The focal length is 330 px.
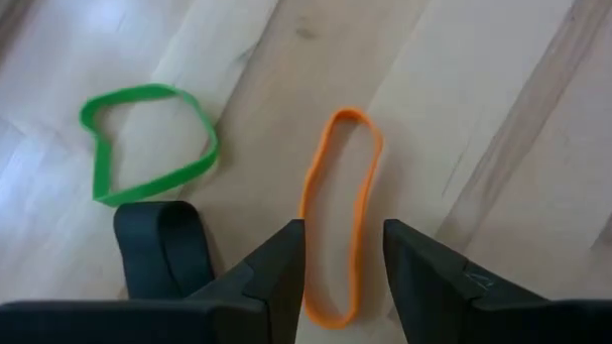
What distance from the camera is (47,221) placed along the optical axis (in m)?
0.144

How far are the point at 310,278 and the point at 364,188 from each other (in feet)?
0.127

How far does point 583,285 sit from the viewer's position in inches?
4.06

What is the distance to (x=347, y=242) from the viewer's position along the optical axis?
0.389 ft

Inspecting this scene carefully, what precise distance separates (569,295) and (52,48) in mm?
228

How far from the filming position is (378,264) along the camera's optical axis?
116mm

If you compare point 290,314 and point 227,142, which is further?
point 227,142

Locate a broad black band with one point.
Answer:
[162,247]

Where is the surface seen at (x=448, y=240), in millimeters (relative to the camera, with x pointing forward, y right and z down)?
(112, 50, 24)

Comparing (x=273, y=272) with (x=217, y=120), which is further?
(x=217, y=120)

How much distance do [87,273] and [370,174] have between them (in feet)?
0.409

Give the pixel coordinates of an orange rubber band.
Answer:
(341, 213)

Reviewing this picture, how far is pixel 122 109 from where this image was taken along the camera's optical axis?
140 mm

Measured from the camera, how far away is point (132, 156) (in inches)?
5.42

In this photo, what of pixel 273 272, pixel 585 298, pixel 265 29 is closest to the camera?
pixel 273 272

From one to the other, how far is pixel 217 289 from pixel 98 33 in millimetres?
141

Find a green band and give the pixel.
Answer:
(151, 142)

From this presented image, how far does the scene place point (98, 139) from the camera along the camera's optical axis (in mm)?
139

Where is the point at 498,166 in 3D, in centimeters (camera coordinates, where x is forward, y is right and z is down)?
(11.1, 6.7, -0.2)

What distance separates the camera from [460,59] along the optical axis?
11.6 centimetres
